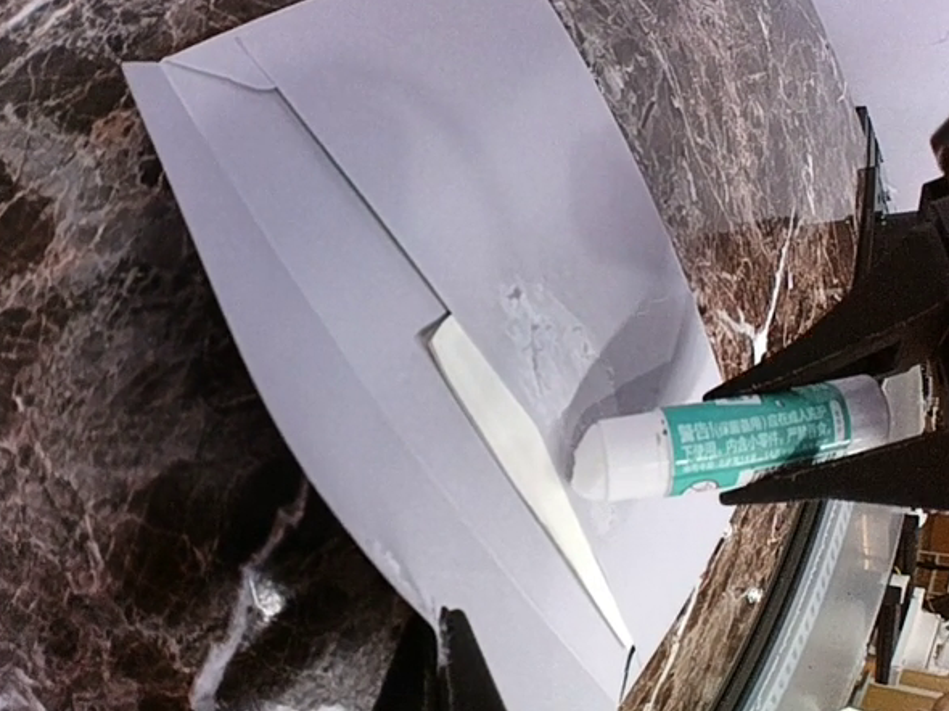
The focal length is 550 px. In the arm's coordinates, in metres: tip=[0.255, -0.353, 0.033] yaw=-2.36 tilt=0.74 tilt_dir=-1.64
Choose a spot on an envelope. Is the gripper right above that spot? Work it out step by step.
Envelope: at (398, 160)
Where the gripper would land: (387, 599)
Error right in the image ≈ 0.002 m
Error up in the image ≈ 0.092 m
Image right, in the arm's axes = (cos(yaw), sin(yaw)) = (cos(-2.36), sin(-2.36)) = (-0.710, -0.704)
Image up, in the arm's axes = (-sin(yaw), cos(yaw)) = (0.704, -0.710)
Move = error right × image right + error up × image up = 0.002 × (-0.710, -0.704) + 0.092 × (0.704, -0.710) = (0.063, -0.067) m
Target = tip + move = (0.255, -0.353) + (0.063, -0.067) = (0.318, -0.420) m
Length of the move = √(0.063² + (-0.067)²) = 0.092 m
Lined up (within 0.02 m)? 0.092 ≥ 0.02, so no
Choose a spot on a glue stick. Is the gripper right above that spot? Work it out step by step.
Glue stick: at (705, 446)
Where the gripper would land: (387, 599)
Error right in the image ≈ 0.067 m
Error up in the image ≈ 0.029 m
Image right, in the arm's axes = (cos(yaw), sin(yaw)) = (cos(-2.36), sin(-2.36)) = (-0.710, -0.704)
Image up, in the arm's axes = (-sin(yaw), cos(yaw)) = (0.704, -0.710)
Move = error right × image right + error up × image up = 0.067 × (-0.710, -0.704) + 0.029 × (0.704, -0.710) = (-0.027, -0.068) m
Target = tip + move = (0.255, -0.353) + (-0.027, -0.068) = (0.228, -0.421) m
Length of the move = √((-0.027)² + (-0.068)²) = 0.073 m
Lined up (within 0.02 m)? 0.073 ≥ 0.02, so no
